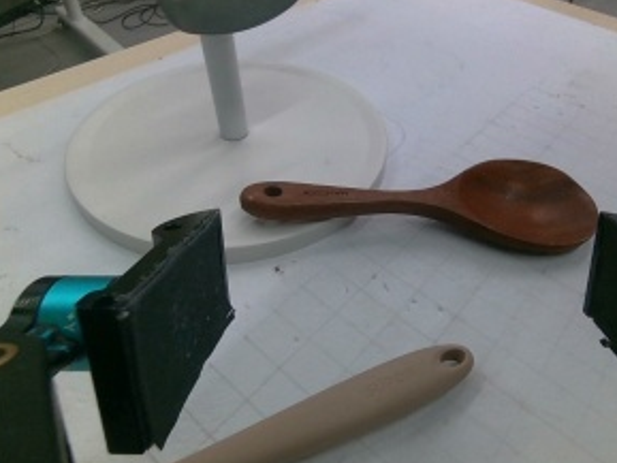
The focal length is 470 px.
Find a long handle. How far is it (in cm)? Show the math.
Position in the image: (372, 400)
Opposite edges: (315, 394), (337, 443)
Size in pixels = √((337 − 315)² + (443 − 394)²) = 54 px
True size ≈ 2.0 cm
Depth = focal length × true size ÷ size in pixels = 470 × 2.0 ÷ 54 = 17.4 cm
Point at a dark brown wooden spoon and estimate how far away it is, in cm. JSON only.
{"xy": [513, 199], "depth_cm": 28.9}
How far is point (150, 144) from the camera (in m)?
0.301
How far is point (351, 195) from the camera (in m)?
0.259
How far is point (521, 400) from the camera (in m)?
0.209
